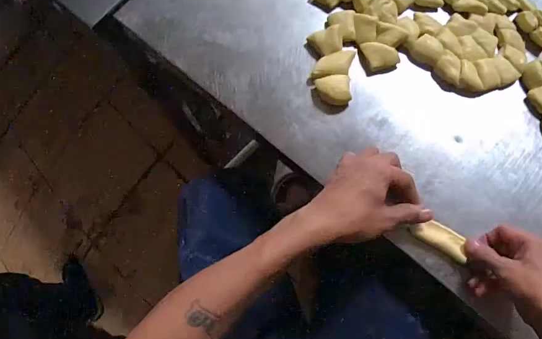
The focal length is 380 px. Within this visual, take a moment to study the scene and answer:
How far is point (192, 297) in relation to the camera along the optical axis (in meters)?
0.292

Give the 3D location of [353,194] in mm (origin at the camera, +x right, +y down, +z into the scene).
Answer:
(74, 23, 335)

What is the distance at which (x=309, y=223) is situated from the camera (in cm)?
33.0

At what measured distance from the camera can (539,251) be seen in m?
0.304

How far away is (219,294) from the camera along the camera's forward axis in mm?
295

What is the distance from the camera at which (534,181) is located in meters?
0.391

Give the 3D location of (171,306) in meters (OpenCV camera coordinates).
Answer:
(-0.085, 0.103, 0.288)

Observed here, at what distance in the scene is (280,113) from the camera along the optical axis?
0.432 m

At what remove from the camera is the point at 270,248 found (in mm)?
317

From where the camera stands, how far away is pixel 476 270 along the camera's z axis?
0.363 metres

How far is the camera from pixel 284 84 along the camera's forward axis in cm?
44.3
